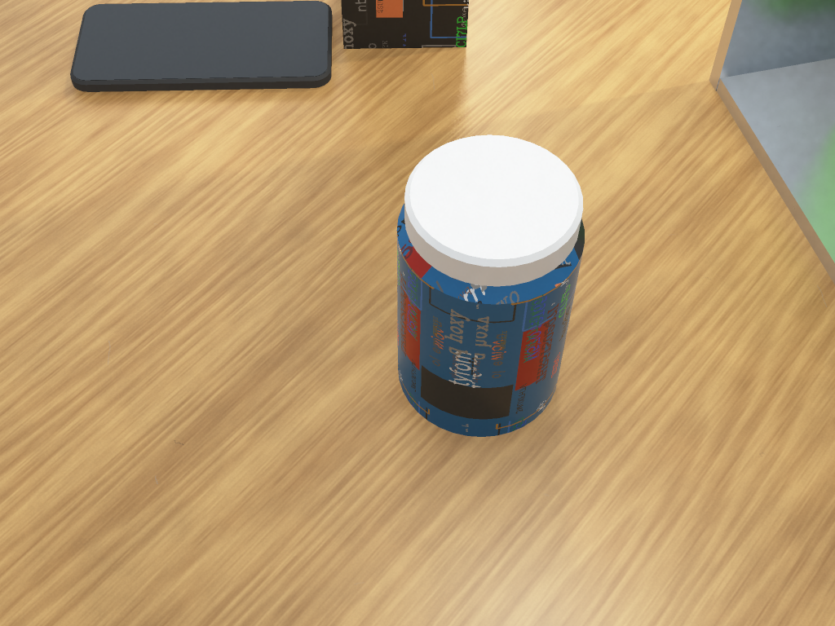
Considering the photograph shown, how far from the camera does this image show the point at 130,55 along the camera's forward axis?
0.634 metres

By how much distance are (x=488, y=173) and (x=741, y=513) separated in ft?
0.597

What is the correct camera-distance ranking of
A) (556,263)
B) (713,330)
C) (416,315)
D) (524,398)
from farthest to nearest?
(713,330) > (524,398) > (416,315) > (556,263)

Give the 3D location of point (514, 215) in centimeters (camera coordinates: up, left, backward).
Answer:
(3.6, -3.5, -41.4)

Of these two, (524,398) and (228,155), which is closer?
(524,398)

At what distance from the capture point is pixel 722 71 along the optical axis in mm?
621

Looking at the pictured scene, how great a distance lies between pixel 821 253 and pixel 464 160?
0.222 meters

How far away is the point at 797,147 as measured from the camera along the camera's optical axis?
0.593 m

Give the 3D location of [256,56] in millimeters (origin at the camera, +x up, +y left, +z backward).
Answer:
(144, 90, -634)

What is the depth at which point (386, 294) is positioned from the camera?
544mm

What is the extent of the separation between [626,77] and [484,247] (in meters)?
0.275

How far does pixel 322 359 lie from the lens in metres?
0.521

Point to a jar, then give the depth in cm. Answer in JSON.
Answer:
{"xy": [486, 282], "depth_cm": 40.9}

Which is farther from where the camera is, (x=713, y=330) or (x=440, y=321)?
(x=713, y=330)

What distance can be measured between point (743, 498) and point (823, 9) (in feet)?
0.924

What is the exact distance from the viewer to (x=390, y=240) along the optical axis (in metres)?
0.564

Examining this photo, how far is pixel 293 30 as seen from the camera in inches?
25.50

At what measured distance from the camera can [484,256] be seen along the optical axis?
0.402 m
